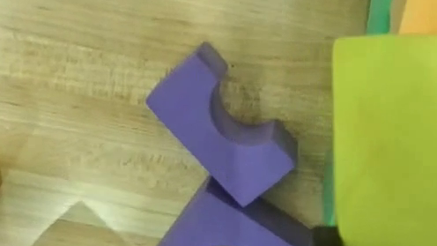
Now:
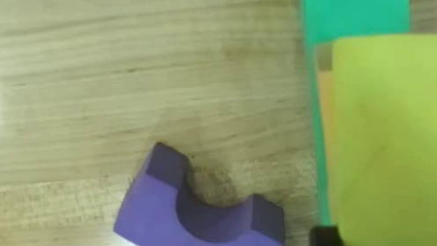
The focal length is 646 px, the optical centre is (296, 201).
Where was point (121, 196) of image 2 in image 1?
[153, 83]
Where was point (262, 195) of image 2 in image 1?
[283, 122]
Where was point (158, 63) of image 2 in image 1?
out of view
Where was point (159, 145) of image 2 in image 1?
[205, 44]
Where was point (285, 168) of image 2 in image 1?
[312, 103]
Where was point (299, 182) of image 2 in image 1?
[319, 121]
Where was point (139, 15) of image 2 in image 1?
out of view
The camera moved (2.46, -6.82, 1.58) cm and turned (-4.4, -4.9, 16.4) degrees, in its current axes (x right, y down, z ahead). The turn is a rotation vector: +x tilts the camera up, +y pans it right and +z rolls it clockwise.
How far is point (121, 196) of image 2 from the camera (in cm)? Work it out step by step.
Same point in image 1: (153, 83)
Lens distortion: small
Without the rotation = (153, 83) rotated by (4.4, 4.9, -16.4) degrees = (173, 72)
Parallax in y = 72 - 196 = -124 px
Pixels from centre = 72 - 201 = -129 px
Depth = (focal length × move down - pixels from centre × move ahead) / parallax = (646 × (-6.82) - (-129) × 1.58) / (-124) = (-4405.72 - (-203.82)) / (-124) = -4201.9 / (-124) = 33.9 cm
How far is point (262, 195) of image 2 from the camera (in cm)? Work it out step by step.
Same point in image 1: (283, 122)
Lens distortion: small
Without the rotation = (283, 122) rotated by (4.4, 4.9, -16.4) degrees = (309, 71)
Parallax in y = 71 - 195 = -124 px
Pixels from centre = 71 - 201 = -130 px
Depth = (focal length × move down - pixels from centre × move ahead) / parallax = (646 × (-6.82) - (-130) × 1.58) / (-124) = (-4405.72 - (-205.4)) / (-124) = -4200.32 / (-124) = 33.9 cm
